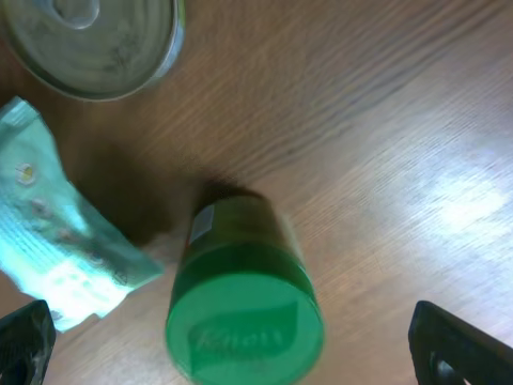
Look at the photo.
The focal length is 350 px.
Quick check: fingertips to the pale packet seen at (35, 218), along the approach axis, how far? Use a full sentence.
Looking down the gripper's axis, the fingertips are behind the pale packet seen at (35, 218) by 77 millimeters.
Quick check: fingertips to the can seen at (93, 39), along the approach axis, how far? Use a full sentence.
Looking down the gripper's axis, the fingertips are behind the can seen at (93, 39) by 91 millimeters.
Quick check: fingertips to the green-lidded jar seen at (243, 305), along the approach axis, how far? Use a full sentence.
Looking down the gripper's axis, the fingertips are behind the green-lidded jar seen at (243, 305) by 33 millimeters.
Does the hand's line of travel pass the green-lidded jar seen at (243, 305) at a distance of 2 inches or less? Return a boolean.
True
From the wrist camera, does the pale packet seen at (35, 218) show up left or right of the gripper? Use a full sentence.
The side of the gripper that the pale packet seen at (35, 218) is on is the left.
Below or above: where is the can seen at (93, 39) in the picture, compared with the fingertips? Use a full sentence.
The can seen at (93, 39) appears above the fingertips in the picture.
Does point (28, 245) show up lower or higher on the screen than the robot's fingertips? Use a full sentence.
Point (28, 245) is higher in the picture.
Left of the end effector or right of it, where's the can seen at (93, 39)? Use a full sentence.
To line up with the can seen at (93, 39), the gripper must shift left.
